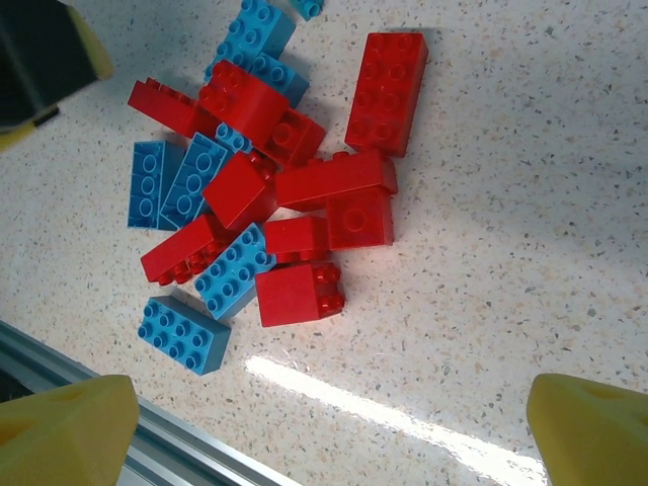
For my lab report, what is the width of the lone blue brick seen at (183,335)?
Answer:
4cm
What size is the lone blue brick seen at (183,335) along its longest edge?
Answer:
7cm
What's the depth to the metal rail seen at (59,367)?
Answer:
36cm
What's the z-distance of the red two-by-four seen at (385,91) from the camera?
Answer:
22cm
